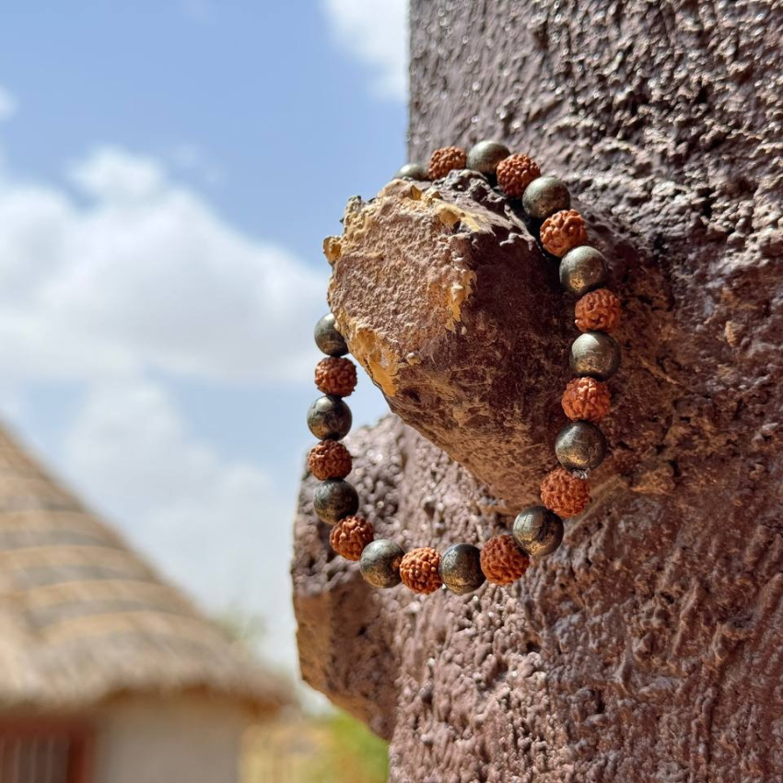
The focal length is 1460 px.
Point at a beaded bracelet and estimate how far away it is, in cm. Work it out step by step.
Position in the image: (577, 403)
Endpoints: (411, 587), (566, 189)
Size in the image = √((566 − 411)² + (587 − 189)²) = 427 px
Physical size ≈ 7.0 cm
Distance = focal length × physical size / size in the image = 1460 × 7.0 / 427 = 23.9 cm
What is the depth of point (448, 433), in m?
0.239
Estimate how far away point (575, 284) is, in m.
0.227
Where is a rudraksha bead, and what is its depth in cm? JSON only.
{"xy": [421, 570], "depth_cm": 24.8}
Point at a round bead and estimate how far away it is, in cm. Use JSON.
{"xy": [580, 446], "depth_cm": 22.5}
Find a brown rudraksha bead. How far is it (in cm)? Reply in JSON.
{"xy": [503, 560], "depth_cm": 23.8}
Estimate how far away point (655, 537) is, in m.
0.233
